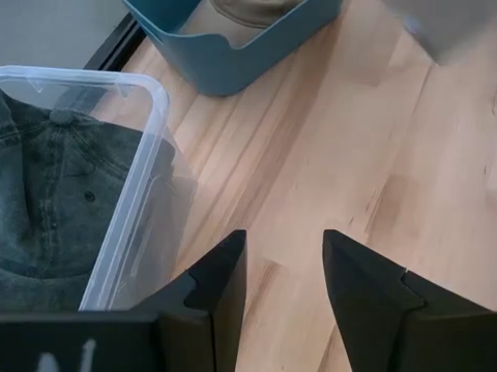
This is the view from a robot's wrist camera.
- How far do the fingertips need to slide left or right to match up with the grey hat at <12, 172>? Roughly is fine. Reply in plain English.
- Approximately 17cm to the left.
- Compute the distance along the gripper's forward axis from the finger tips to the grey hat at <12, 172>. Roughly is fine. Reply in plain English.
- Around 12cm to go.
